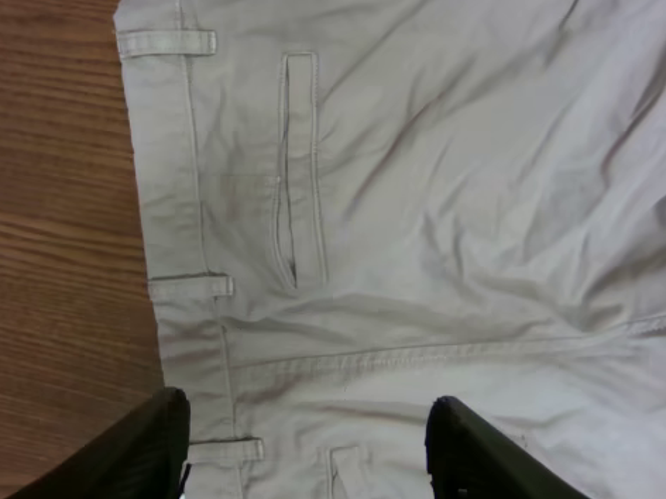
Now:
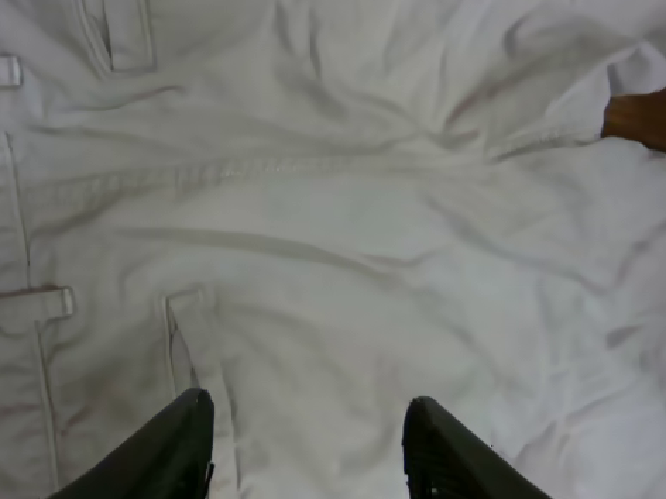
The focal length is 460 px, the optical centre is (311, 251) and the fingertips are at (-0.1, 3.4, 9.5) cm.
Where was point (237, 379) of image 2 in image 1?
out of view
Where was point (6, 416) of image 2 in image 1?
out of view
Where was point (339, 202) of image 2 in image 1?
[476, 378]
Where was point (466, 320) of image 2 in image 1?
[603, 476]
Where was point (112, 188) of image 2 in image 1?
[292, 370]
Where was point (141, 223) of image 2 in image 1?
[314, 398]
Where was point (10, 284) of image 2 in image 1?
[222, 432]
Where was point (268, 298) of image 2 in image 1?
[412, 455]
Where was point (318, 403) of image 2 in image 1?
out of view
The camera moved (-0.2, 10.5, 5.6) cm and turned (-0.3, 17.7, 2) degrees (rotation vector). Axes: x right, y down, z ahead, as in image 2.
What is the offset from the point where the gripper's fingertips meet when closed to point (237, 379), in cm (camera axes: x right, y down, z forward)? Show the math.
In image 1: out of view, so can't triangulate
Depth by eye ≈ 24.7 cm
Right of the camera = (x - centre x) × depth / focal length = (237 - 311) × 24.7 / 460 = -4.0 cm
Down from the camera = (y - centre y) × depth / focal length = (379 - 251) × 24.7 / 460 = 6.9 cm
Offset = (right, down, depth) - fingertips = (-4.0, 6.9, 24.7) - (-0.1, 3.4, 9.5) = (-3.9, 3.5, 15.2) cm
If I closed now, would that point be between the fingertips? no
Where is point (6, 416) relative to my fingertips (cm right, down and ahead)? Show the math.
In image 1: out of view, so can't triangulate
Depth by eye ≈ 21.3 cm
Right of the camera ≈ -14.3 cm
Down from the camera ≈ 7.8 cm
Offset = (right, down, depth) - fingertips = (-14.3, 7.8, 21.3) - (-0.1, 3.4, 9.5) = (-14.2, 4.4, 11.8) cm
If I closed now, would that point be between the fingertips? no
